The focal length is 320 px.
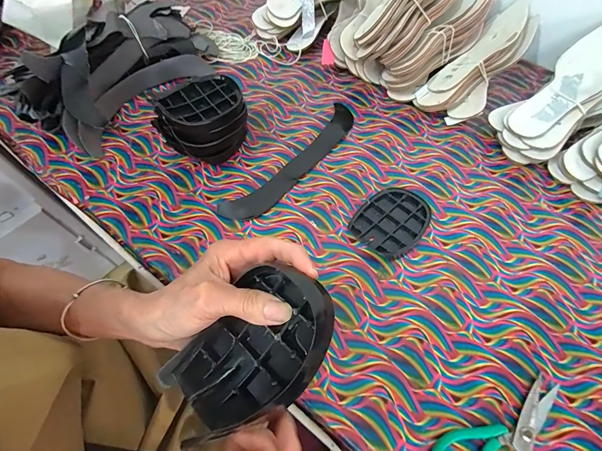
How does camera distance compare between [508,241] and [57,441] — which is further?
[508,241]

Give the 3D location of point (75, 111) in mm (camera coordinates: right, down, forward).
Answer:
(-345, -175, 488)

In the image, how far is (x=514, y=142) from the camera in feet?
1.655

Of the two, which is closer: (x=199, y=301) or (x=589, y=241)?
(x=199, y=301)

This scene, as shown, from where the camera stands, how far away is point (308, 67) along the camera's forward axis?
0.623 meters

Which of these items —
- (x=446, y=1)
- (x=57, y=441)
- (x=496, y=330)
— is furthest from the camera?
(x=446, y=1)

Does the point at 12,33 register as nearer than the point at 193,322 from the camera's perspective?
No

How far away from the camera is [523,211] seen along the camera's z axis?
478 mm

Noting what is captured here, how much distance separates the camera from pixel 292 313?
0.228 meters

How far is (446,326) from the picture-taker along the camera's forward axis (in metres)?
0.391

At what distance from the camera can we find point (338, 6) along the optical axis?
66.6cm

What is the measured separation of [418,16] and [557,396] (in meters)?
0.587

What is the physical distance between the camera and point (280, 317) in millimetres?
229

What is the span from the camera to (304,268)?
230mm

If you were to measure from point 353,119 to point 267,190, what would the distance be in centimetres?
21.2

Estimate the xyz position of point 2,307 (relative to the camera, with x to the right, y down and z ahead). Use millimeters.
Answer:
(-280, 77, 299)

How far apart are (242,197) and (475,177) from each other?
1.203ft

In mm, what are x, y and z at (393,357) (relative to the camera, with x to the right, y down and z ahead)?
(108, 154, 373)

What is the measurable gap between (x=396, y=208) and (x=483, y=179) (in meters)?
0.166

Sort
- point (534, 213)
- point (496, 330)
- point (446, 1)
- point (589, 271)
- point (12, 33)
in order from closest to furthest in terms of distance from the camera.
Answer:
point (496, 330) < point (589, 271) < point (534, 213) < point (446, 1) < point (12, 33)

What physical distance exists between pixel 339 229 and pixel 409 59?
317 mm

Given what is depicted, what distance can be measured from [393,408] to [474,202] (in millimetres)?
315

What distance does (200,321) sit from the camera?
0.230 meters
